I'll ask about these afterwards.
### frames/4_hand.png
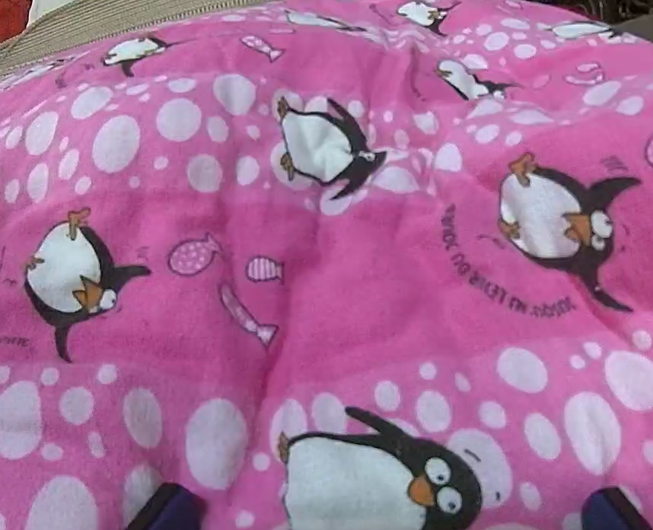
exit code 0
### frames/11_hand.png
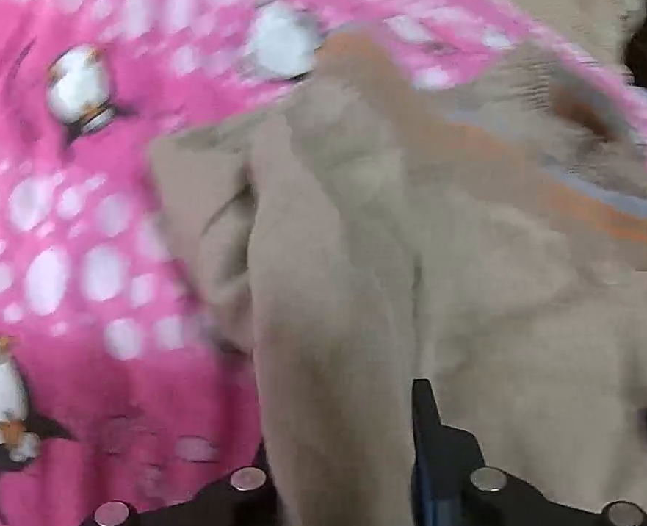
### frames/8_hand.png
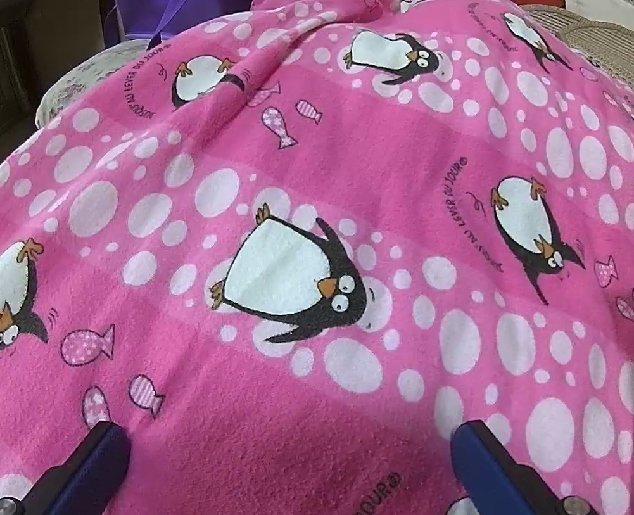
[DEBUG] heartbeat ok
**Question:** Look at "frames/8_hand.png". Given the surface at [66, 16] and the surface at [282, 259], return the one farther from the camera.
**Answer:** surface at [66, 16]

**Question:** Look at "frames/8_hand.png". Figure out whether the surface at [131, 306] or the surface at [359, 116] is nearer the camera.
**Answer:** surface at [131, 306]

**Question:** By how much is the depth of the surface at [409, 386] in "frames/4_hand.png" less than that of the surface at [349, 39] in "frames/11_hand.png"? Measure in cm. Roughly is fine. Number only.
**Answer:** 5

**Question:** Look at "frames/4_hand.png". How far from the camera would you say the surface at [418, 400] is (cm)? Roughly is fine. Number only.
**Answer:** 12

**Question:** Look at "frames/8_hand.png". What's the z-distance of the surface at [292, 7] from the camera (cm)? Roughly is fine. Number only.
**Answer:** 21

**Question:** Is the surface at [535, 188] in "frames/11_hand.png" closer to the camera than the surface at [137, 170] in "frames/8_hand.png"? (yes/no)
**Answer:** No.

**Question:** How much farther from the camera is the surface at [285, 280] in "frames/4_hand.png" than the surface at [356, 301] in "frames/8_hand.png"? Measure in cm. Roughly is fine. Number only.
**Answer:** 2

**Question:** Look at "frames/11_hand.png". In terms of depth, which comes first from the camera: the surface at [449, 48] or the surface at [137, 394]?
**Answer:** surface at [137, 394]

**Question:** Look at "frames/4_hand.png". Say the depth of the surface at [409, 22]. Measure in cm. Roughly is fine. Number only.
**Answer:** 32

